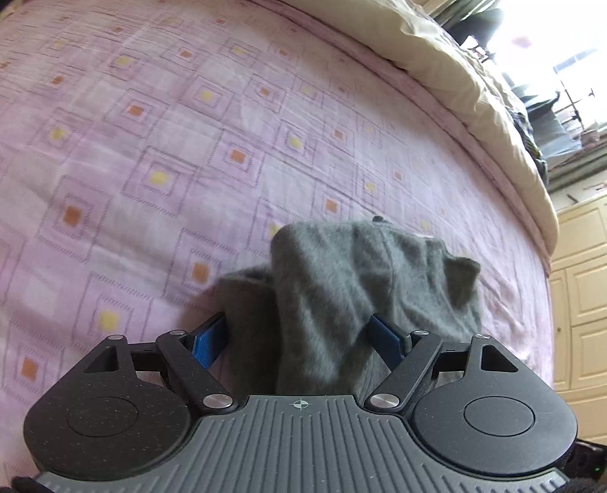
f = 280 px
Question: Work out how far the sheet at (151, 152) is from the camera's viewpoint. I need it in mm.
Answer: Looks like 152 mm.

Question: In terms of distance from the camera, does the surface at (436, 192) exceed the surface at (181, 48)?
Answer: yes

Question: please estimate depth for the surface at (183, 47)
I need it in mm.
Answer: Looks like 185 mm.

